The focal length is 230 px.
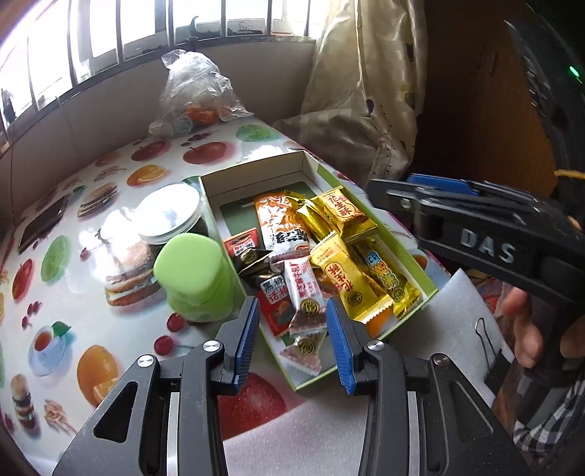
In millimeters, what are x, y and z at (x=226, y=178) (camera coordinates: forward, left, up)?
(265, 81, 84)

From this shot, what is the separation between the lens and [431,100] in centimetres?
56.4

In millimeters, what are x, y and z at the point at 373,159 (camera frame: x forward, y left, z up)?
(570, -231, 243)

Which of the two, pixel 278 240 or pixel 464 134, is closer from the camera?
pixel 278 240

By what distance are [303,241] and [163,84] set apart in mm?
555

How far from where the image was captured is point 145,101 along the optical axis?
1.293 feet

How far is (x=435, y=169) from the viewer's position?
70.3cm

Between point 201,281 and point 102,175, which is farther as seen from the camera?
point 102,175

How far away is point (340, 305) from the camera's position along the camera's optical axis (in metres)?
0.11

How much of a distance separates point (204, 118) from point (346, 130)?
1.241ft

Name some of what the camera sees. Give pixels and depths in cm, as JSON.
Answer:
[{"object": "white lid", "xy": [170, 214], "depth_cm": 17.8}, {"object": "desk", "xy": [110, 292], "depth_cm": 18.6}, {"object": "open box", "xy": [256, 171], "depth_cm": 28.0}, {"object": "orange packet", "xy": [281, 224], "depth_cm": 23.0}, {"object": "green container", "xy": [194, 278], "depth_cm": 13.9}, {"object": "plastic bag", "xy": [197, 95], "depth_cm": 35.8}]

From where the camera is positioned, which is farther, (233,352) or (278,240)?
(278,240)

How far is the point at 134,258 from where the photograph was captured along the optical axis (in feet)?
0.71

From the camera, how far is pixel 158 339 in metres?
0.17

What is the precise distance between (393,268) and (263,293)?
120 mm

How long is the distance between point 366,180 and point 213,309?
0.55 m

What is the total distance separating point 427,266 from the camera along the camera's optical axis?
224 mm

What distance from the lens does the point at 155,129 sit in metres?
0.39
